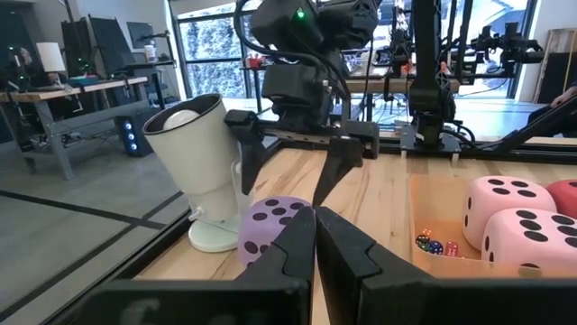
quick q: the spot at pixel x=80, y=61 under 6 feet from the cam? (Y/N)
N.
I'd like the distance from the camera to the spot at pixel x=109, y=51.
11.3 feet.
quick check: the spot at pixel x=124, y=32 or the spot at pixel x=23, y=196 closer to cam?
The spot at pixel x=23, y=196.
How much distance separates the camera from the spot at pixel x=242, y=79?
16.6 feet.
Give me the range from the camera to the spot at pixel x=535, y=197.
1.1 feet.
